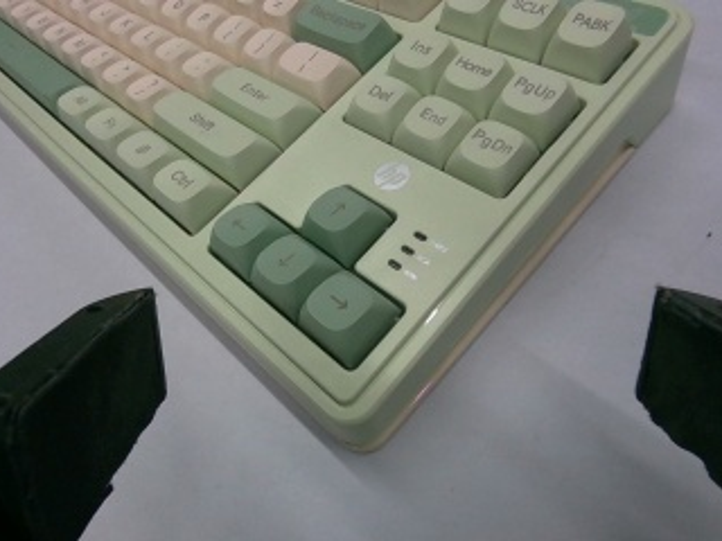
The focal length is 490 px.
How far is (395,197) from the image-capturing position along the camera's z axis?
0.130m

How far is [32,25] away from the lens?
8.51 inches

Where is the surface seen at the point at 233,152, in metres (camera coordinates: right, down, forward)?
(-0.038, -0.035, 0.145)

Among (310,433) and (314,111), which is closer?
(310,433)

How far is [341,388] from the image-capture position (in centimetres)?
10.8

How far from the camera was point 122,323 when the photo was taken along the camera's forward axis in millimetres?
78

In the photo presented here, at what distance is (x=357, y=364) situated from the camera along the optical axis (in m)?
0.111

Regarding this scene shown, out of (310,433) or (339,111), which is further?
(339,111)

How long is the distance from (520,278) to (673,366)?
0.062 metres

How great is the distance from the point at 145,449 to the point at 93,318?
0.228 feet

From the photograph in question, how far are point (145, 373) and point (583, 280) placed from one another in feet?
0.364

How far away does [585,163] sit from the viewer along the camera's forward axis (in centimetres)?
12.8

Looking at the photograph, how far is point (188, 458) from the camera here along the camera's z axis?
0.127m

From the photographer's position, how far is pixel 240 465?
124mm

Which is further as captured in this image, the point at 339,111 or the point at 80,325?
the point at 339,111

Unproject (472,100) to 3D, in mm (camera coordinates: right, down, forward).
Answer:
(30, -46, 134)

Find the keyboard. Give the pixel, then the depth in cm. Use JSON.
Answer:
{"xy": [271, 111], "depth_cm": 15.1}

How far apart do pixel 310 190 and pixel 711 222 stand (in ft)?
0.369
